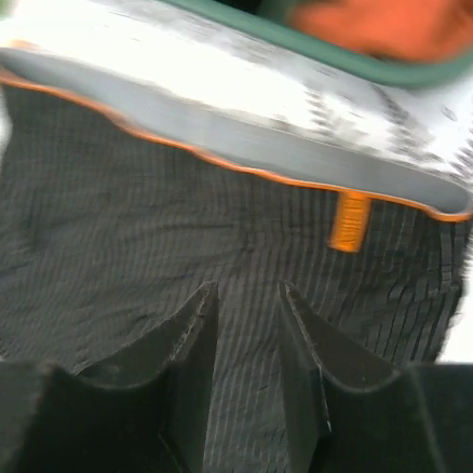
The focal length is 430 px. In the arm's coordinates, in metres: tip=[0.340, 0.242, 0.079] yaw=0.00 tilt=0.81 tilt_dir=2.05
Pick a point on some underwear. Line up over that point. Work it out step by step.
Underwear: pixel (136, 194)
Where the gripper would land: (307, 255)
Offset right in the picture ≈ -0.107 m
Offset up in the picture ≈ 0.025 m
Picture right, in the arm's axes = (cos(yaw), sin(yaw)) = (cos(0.00), sin(0.00)) = (1.000, 0.000)
Picture up, in the arm's axes = (-sin(yaw), cos(yaw)) = (0.000, 1.000)
Move = offset right × picture right + offset up × picture up = -0.107 × (1.000, 0.000) + 0.025 × (0.000, 1.000) = (-0.107, 0.025) m
Goal = tip + move = (0.340, 0.242) + (-0.107, 0.025) = (0.233, 0.267) m
Distance to move = √((-0.107)² + 0.025²) = 0.110 m
Lined up to begin with (within 0.02 m)? 0.110 ≥ 0.02, so no
